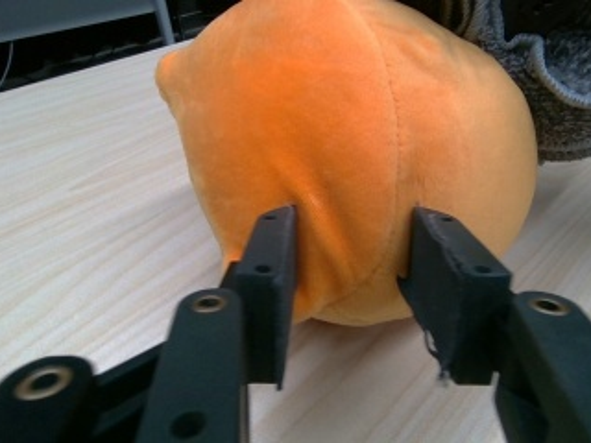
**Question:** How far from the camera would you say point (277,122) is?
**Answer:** Approximately 0.100 metres

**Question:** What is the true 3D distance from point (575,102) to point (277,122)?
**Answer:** Approximately 0.114 metres

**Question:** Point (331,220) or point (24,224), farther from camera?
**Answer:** Point (24,224)

